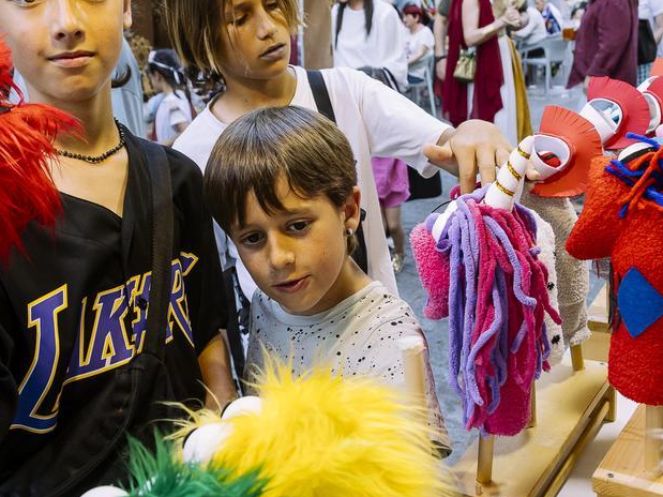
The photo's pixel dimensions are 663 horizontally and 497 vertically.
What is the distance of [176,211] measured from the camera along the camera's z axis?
114cm

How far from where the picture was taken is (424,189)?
382cm

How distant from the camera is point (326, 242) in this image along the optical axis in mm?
1211

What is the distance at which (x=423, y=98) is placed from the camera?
7.31 meters

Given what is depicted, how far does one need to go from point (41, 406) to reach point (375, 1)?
4.49m

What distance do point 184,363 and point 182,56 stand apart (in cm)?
72

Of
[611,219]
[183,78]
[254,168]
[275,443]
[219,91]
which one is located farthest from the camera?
[183,78]

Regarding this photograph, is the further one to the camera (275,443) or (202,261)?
(202,261)

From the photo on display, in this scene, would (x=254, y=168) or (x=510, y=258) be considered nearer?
(x=254, y=168)

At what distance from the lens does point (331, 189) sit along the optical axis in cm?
123

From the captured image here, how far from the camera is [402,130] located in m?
1.70

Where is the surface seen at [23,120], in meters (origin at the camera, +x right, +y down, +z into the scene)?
(-0.28, -0.11, 0.73)

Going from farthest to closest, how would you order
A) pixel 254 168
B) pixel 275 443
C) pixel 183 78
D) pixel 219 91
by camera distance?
pixel 183 78, pixel 219 91, pixel 254 168, pixel 275 443

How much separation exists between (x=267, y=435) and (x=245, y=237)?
1.99 feet

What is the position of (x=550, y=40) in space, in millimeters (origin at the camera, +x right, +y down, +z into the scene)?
(2695, -2582, 10468)

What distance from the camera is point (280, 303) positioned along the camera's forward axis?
1.30 m

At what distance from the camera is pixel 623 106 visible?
172 cm

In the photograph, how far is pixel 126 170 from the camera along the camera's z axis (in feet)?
3.63

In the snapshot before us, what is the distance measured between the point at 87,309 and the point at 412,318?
1.72 feet

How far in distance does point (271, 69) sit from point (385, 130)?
0.97 ft

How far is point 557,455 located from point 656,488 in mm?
385

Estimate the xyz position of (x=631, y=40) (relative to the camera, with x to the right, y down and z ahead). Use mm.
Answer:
(1854, -1293, 5270)

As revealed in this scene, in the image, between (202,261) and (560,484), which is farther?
(560,484)
